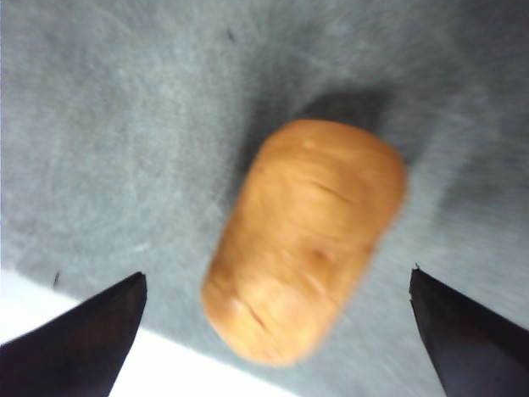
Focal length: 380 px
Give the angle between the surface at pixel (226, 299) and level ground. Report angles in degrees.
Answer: 27 deg
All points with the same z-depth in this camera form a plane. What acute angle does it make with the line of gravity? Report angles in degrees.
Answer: 68 deg
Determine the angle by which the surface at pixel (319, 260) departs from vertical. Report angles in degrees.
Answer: 83 deg
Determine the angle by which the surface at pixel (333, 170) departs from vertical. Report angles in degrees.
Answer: 58 deg
